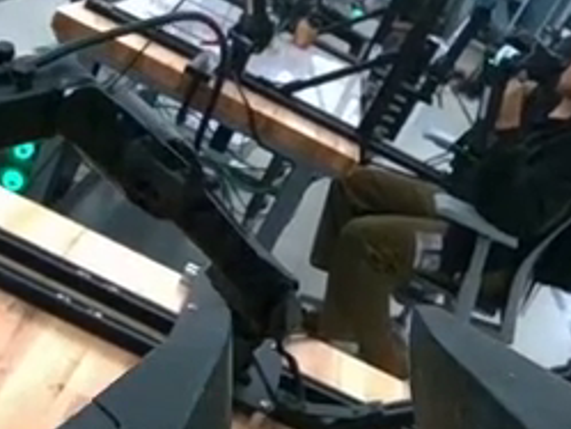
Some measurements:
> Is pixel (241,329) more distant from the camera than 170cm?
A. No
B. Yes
A
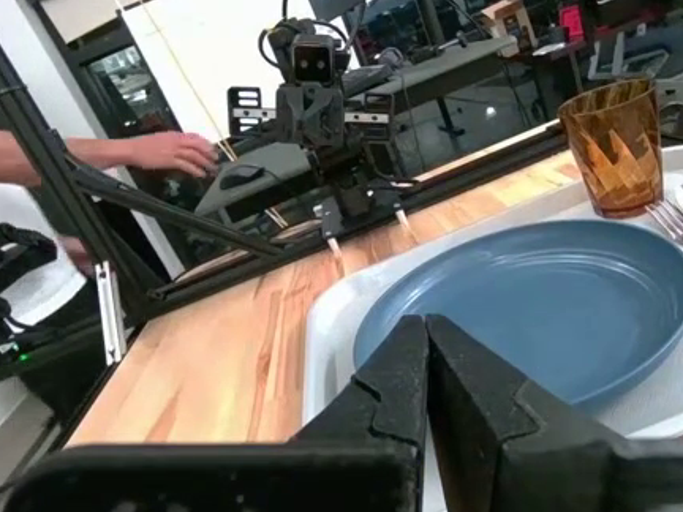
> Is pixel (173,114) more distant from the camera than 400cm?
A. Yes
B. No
B
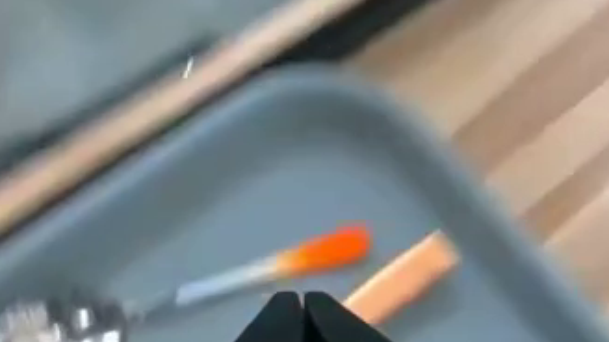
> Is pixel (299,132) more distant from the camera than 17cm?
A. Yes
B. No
A
